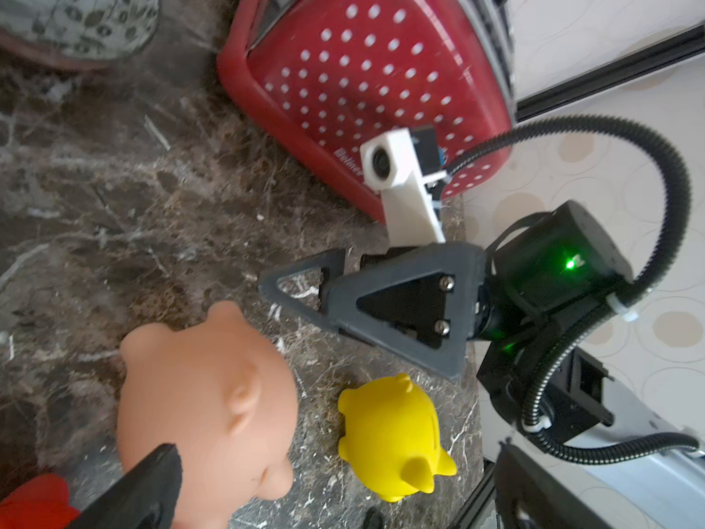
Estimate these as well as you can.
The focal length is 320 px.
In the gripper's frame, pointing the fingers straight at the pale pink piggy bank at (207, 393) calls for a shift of 67mm left and 34mm down.
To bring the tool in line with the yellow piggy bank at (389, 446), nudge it right.
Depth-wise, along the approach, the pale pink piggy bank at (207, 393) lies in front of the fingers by 59mm.
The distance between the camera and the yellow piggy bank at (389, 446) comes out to 319mm.
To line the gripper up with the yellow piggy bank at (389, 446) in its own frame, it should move 54mm right and 194mm down.
